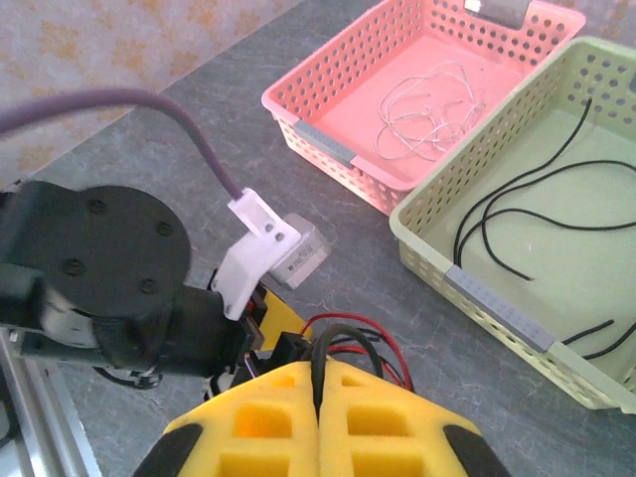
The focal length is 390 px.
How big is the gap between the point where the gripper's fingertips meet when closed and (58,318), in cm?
11.9

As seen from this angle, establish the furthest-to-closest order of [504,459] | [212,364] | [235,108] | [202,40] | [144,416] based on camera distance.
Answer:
[202,40], [235,108], [144,416], [504,459], [212,364]

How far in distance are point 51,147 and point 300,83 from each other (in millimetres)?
445

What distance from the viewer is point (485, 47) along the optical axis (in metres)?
0.49

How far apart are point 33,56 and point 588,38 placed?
0.68 metres

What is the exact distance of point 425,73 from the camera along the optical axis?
1.675 feet

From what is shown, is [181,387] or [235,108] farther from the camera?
[235,108]

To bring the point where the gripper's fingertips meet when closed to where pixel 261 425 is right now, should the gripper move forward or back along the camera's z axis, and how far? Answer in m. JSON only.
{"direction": "back", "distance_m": 0.021}

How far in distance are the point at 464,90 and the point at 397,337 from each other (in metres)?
0.32

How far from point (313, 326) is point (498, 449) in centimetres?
17.8

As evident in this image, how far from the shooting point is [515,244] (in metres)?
0.37

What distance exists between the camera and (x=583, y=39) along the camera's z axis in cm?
37.7

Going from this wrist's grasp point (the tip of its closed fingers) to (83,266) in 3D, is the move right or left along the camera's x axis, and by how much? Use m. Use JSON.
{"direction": "left", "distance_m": 0.089}

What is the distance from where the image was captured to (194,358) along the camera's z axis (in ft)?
0.75

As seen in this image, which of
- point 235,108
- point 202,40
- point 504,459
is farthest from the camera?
point 202,40

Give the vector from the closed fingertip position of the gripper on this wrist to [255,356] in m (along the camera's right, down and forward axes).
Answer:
(-0.041, 0.038, 0.142)

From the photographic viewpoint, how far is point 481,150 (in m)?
0.37

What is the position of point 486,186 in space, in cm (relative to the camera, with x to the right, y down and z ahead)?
(17.1, -5.1, 40.3)

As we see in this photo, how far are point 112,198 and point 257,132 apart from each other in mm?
373

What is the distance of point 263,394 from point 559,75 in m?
0.46

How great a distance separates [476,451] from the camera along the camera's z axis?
5.6cm

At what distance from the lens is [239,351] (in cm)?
22.4

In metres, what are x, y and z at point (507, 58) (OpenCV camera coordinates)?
(0.231, -0.221, 0.480)

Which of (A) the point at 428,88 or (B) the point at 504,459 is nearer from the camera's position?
(B) the point at 504,459

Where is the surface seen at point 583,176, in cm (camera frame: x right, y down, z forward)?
(26.6, -6.0, 39.1)

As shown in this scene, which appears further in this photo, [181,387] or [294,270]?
[181,387]

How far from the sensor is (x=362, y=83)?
0.52 m
